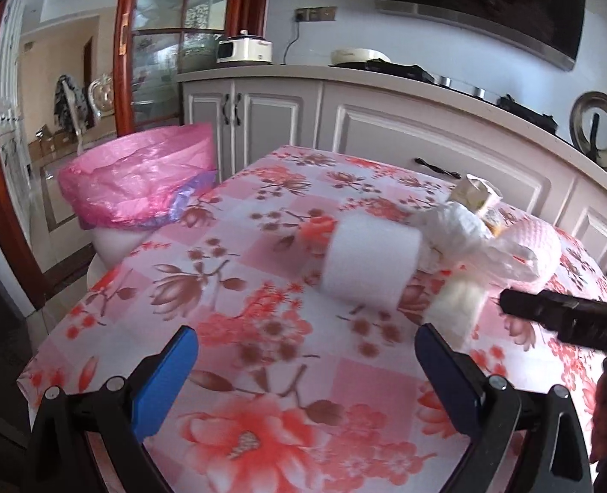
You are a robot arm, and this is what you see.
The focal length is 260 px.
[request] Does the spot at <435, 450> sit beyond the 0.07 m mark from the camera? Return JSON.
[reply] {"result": true}
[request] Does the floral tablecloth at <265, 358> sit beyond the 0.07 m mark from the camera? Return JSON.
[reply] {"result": true}
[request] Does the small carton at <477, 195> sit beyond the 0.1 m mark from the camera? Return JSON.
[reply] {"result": true}
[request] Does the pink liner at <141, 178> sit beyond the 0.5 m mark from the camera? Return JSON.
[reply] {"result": false}
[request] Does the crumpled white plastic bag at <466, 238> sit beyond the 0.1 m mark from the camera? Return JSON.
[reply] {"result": true}
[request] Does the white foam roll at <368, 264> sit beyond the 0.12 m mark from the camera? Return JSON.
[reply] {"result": true}
